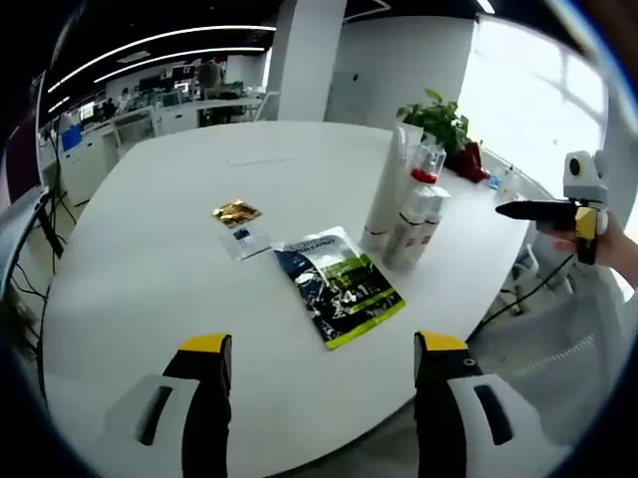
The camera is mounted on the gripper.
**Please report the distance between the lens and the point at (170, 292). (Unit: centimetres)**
Maybe 20.2 cm.

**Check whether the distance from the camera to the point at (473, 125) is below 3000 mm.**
yes

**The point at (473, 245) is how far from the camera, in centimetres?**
That's 38.5 cm.

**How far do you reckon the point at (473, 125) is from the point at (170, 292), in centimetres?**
They're about 269.0 cm apart.

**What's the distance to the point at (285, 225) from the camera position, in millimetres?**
332 mm, roughly.

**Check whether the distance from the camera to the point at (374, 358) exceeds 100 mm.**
yes

